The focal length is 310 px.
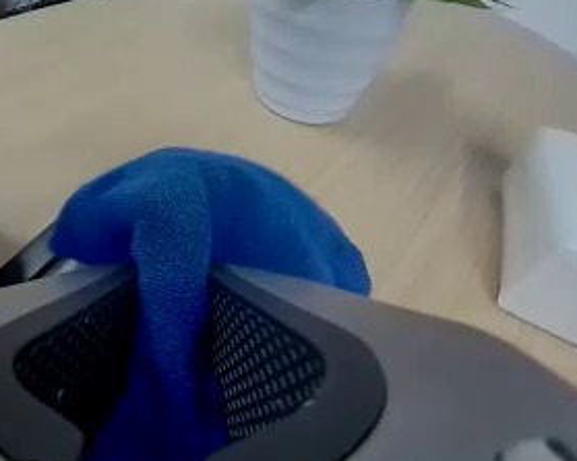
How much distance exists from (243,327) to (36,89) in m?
0.23

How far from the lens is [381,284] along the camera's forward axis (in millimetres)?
163

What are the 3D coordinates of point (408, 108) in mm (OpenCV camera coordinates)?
(104, -93, 254)

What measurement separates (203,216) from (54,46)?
0.26 m

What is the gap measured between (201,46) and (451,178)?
23.0cm

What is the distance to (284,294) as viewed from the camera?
0.313 ft

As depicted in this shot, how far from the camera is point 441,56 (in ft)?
1.11

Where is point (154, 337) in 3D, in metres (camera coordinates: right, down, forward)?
(-0.041, 0.038, 0.101)

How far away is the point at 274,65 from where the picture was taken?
0.18 m

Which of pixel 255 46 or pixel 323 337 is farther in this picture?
pixel 255 46

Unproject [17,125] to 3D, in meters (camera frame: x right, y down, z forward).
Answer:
(-0.176, -0.058, 0.147)

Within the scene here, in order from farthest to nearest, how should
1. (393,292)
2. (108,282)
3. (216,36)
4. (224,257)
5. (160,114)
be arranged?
(216,36) > (160,114) > (393,292) > (224,257) > (108,282)

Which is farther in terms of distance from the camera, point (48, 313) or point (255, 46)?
point (255, 46)

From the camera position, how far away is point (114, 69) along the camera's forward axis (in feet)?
0.65

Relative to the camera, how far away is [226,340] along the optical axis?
0.341ft

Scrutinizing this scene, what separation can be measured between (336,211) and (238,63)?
0.16 metres

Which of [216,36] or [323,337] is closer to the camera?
[323,337]

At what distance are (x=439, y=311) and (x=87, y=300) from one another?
0.499 ft

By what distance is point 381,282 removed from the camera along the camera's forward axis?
0.536ft

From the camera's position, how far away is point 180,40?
24.1 centimetres

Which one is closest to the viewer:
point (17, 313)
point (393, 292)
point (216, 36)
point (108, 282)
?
point (17, 313)

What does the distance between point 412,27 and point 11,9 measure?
2.54 meters

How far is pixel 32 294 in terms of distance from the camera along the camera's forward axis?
0.07 m
